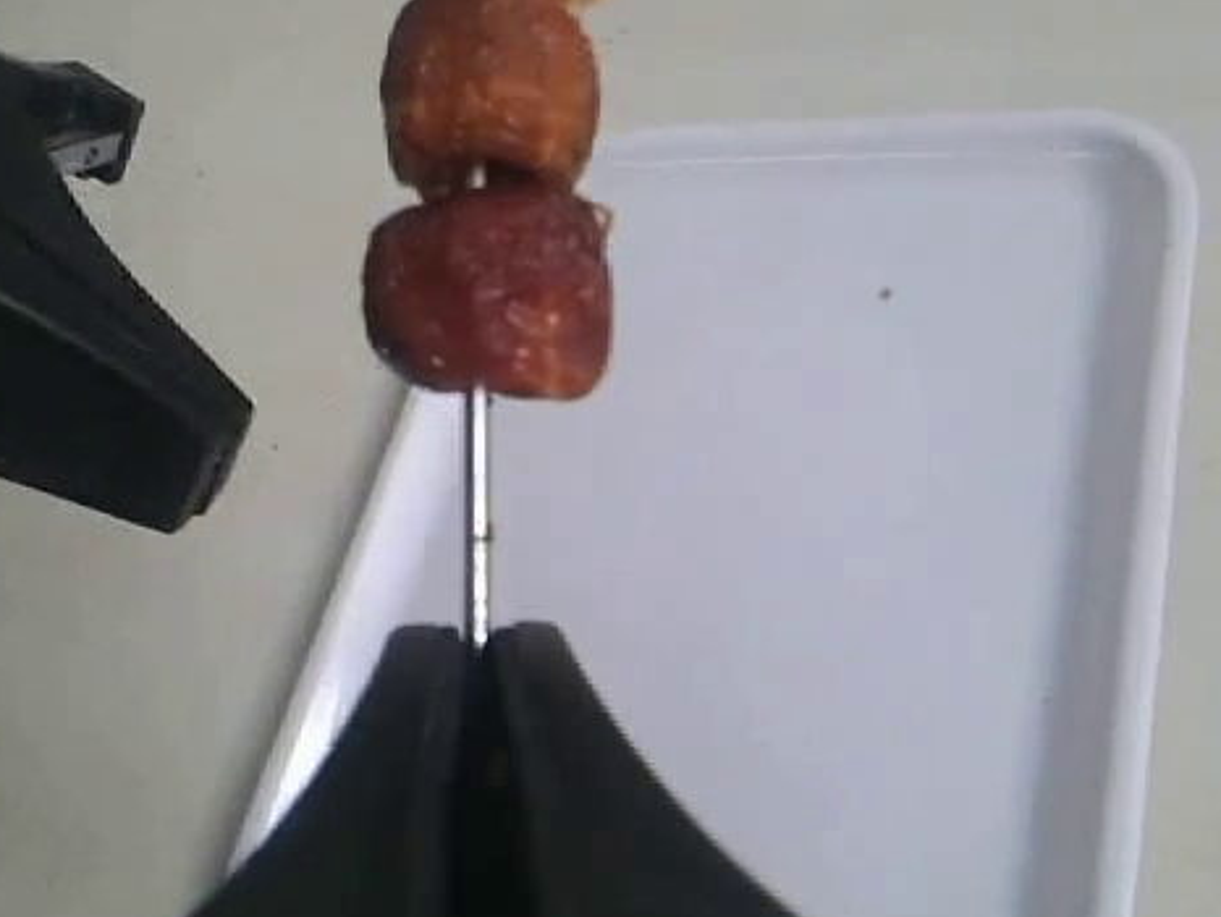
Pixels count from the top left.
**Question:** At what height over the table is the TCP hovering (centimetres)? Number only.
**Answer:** 18.3

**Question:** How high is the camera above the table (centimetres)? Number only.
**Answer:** 29.1

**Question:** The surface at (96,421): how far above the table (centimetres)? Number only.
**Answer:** 16.6

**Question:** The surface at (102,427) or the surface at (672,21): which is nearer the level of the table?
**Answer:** surface at (672,21)

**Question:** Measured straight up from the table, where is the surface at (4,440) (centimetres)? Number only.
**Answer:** 16.7

